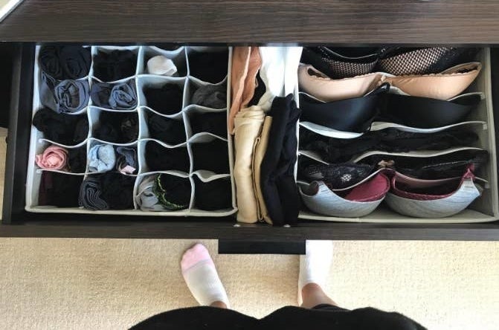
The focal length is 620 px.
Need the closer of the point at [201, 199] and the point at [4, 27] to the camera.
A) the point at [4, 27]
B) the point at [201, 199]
A
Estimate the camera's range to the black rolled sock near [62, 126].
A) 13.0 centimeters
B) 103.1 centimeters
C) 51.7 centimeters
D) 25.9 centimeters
B
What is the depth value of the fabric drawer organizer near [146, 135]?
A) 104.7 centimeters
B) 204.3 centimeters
A
